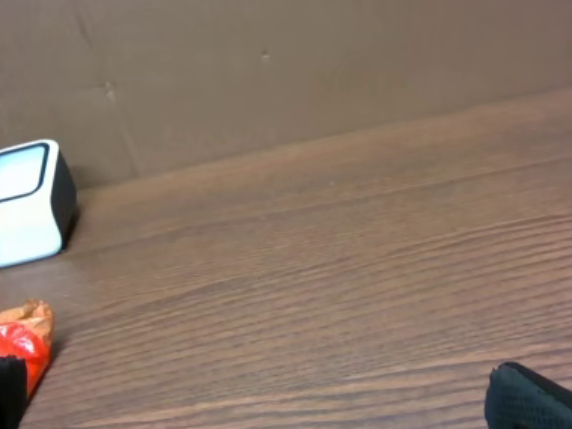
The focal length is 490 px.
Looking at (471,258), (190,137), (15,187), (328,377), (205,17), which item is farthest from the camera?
(190,137)

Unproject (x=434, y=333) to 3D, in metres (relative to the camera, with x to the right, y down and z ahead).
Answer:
(0.096, 0.077, 0.324)

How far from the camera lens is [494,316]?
328mm

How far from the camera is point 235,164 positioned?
2.009 feet

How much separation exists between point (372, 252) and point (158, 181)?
316 mm

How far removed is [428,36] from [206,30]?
262 mm

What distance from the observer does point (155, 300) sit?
0.40m

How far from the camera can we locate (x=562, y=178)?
453mm

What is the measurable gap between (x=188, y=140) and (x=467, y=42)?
0.36m

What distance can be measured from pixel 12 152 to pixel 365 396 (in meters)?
0.46

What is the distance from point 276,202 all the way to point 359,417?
26.7 centimetres

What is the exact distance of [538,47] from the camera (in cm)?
60.7

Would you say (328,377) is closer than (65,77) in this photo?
Yes

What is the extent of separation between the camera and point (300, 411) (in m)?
0.29

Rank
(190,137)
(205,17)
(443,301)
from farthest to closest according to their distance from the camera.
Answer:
(190,137) → (205,17) → (443,301)

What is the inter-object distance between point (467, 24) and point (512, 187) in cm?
23.8

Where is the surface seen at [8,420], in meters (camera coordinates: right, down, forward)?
(-0.051, 0.038, 0.087)

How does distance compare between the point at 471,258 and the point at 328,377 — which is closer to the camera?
the point at 328,377

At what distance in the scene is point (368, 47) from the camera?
58.7 cm

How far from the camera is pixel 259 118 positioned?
0.62m

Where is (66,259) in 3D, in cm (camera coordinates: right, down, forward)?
(-22.5, 4.7, 48.9)

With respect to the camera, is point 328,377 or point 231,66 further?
point 231,66

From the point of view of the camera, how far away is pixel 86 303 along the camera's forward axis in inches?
16.49
